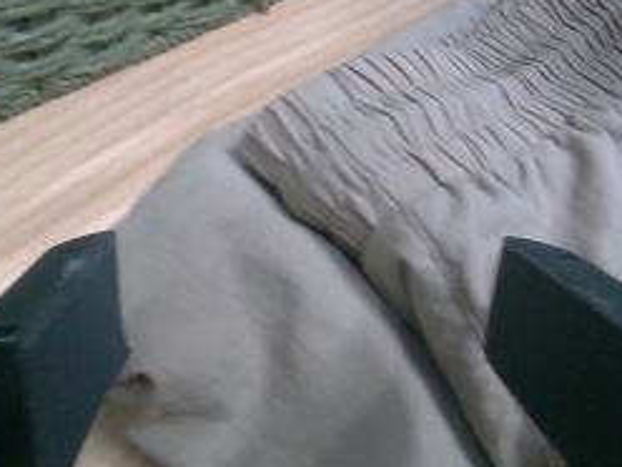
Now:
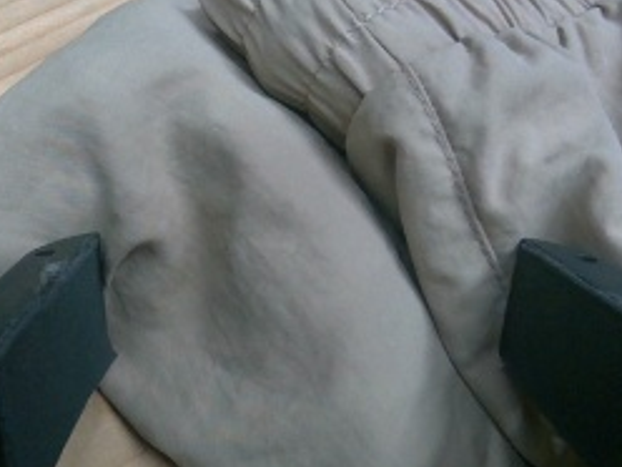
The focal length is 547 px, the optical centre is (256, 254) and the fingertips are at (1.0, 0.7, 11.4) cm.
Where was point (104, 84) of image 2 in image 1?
[181, 220]
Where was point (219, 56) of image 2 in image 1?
[259, 191]
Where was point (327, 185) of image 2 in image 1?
[352, 294]
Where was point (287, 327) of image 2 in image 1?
[339, 409]
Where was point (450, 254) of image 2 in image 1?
[453, 342]
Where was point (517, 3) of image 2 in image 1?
[485, 144]
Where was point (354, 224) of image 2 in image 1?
[379, 325]
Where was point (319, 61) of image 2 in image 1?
[338, 202]
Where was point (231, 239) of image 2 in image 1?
[292, 344]
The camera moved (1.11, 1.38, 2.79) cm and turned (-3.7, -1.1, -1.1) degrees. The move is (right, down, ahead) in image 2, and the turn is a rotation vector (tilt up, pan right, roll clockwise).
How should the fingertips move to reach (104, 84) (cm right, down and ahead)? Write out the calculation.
Match in image 1: (181, 220)
Lens distortion: small
With the camera's turn undone = (181, 220) rotated by (3.7, 1.1, 1.1) degrees = (192, 183)
Disparity in y = 183 - 84 = 99 px
Pixels from centre = 183 - 254 = -71 px
Depth = (focal length * move down - pixels from centre * move ahead) / disparity = (547 * 1.38 - (-71) * 2.79) / 99 = (754.86 - (-198.09)) / 99 = 952.95 / 99 = 9.6 cm
Right of the camera = (x - centre x) * depth / focal length = (104 - 256) * 9.6 / 547 = -2.7 cm
Down from the camera = (y - centre y) * depth / focal length = (84 - 254) * 9.6 / 547 = -3.0 cm
From the fingertips = (right, down, depth) - fingertips = (-2.7, -3.0, 9.6) - (1.0, 0.7, 11.4) = (-3.7, -3.7, -1.8) cm
Between the fingers? no
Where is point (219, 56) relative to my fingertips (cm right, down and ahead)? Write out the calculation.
Match in image 1: (259, 191)
Lens distortion: small
With the camera's turn undone = (259, 191) rotated by (3.7, 1.1, 1.1) degrees = (271, 155)
Disparity in y = 155 - 56 = 99 px
Pixels from centre = 155 - 254 = -99 px
Depth = (focal length * move down - pixels from centre * move ahead) / disparity = (547 * 1.38 - (-99) * 2.79) / 99 = (754.86 - (-276.21)) / 99 = 1031.07 / 99 = 10.4 cm
Right of the camera = (x - centre x) * depth / focal length = (219 - 256) * 10.4 / 547 = -0.7 cm
Down from the camera = (y - centre y) * depth / focal length = (56 - 254) * 10.4 / 547 = -3.8 cm
From the fingertips = (right, down, depth) - fingertips = (-0.7, -3.8, 10.4) - (1.0, 0.7, 11.4) = (-1.7, -4.5, -1.0) cm
Between the fingers? no
